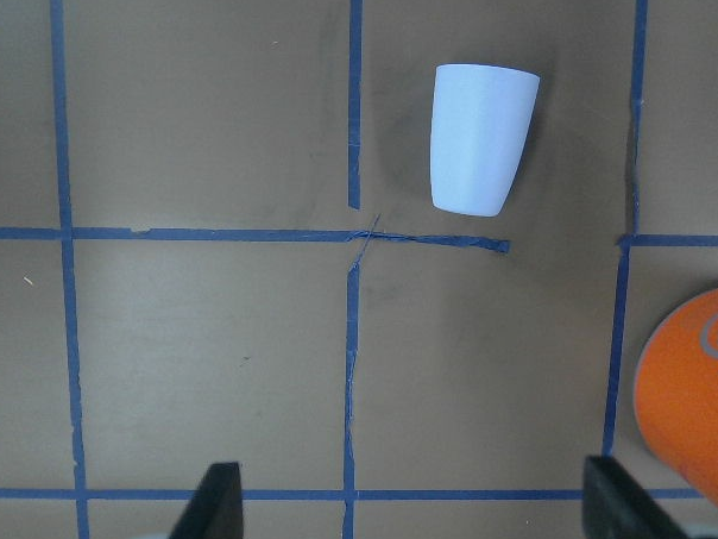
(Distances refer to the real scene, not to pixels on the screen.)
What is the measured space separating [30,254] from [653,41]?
0.554 metres

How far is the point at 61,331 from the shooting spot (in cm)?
48.2

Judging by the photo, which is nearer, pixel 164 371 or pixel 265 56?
pixel 265 56

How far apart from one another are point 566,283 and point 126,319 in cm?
38.5

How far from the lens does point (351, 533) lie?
510 mm

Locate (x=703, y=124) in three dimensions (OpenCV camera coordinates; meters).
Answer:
(0.293, -0.124, 0.465)

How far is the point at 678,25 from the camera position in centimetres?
45.4

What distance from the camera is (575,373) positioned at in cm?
49.2

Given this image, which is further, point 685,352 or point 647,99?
point 647,99

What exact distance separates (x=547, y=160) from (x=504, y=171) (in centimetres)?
7.8

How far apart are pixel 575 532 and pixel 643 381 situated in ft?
0.530

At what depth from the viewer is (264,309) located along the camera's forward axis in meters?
0.482

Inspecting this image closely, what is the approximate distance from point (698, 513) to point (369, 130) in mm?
468

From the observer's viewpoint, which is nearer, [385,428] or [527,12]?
[527,12]

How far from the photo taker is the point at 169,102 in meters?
0.458

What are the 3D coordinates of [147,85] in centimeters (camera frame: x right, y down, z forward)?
(-17.3, -15.2, 45.6)

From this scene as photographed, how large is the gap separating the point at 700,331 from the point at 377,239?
0.268 m

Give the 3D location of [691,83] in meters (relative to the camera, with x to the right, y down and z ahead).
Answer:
(0.280, -0.156, 0.460)

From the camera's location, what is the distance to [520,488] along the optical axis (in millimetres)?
506

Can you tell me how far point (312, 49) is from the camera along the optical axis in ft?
1.488

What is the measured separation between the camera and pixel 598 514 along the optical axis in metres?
0.134
